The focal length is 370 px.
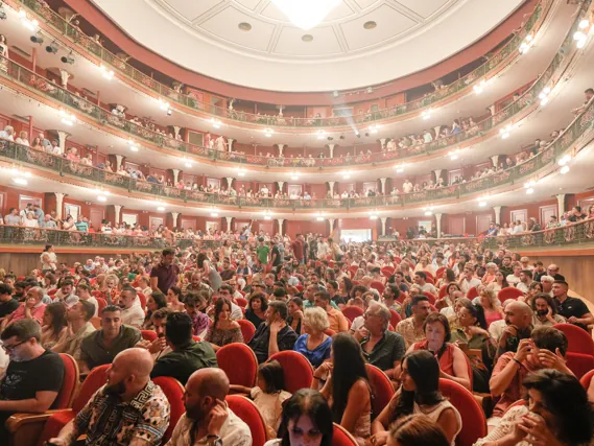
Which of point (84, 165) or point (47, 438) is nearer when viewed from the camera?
point (47, 438)

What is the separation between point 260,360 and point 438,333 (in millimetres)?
1818

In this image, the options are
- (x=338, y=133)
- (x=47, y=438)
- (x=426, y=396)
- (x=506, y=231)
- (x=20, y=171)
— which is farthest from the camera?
(x=338, y=133)

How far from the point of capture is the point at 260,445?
84.0 inches

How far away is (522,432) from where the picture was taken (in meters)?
1.81

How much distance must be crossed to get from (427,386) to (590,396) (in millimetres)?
1203

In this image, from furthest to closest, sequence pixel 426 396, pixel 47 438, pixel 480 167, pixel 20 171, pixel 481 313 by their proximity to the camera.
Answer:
1. pixel 480 167
2. pixel 20 171
3. pixel 481 313
4. pixel 47 438
5. pixel 426 396

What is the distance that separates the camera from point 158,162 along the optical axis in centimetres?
2349

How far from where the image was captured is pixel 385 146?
87.8ft

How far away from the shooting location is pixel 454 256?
12.9m

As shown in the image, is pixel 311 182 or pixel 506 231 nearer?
pixel 506 231

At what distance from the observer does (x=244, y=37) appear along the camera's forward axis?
2609 centimetres

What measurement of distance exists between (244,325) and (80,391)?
1.91 m

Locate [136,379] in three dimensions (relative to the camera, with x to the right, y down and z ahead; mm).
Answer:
(-938, 918, 2215)

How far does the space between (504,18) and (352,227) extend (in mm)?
15596

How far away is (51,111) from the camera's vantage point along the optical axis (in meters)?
15.8

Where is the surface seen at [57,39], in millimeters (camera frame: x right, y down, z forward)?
(-9764, -7537, 15623)

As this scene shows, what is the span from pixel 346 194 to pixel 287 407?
25.5m

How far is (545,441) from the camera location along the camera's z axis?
162 cm

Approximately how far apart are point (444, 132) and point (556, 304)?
21.1m

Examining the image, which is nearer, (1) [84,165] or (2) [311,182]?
(1) [84,165]

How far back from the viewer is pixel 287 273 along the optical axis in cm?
869

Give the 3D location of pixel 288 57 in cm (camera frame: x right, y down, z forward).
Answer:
(-59, -1275, 2863)
